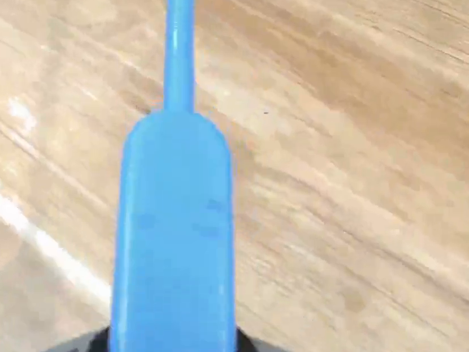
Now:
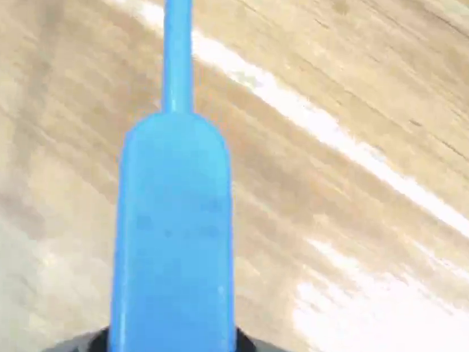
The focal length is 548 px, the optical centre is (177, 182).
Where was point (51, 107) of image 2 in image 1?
out of view
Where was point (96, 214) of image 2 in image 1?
out of view
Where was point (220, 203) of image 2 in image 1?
moved
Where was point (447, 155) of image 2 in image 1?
out of view
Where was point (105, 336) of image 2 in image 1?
on the gripper
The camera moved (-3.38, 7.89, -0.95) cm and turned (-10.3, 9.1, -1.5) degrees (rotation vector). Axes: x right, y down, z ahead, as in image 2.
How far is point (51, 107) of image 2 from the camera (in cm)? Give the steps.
Match in image 1: out of view, so can't triangulate
Estimated depth ≈ 19.2 cm
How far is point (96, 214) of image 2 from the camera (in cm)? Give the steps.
Match in image 1: out of view, so can't triangulate
Estimated depth ≈ 18.1 cm
